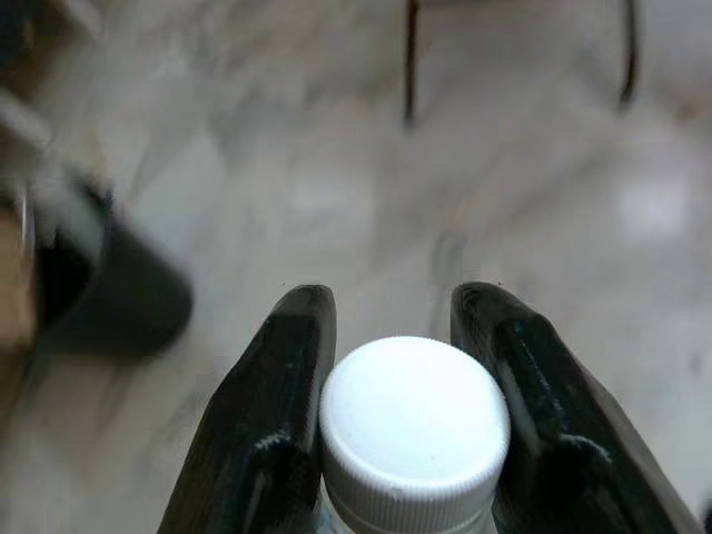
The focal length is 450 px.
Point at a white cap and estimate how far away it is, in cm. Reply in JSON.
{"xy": [414, 419], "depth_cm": 6.3}
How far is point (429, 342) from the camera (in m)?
0.075
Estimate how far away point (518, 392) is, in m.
0.061
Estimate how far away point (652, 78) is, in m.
0.911
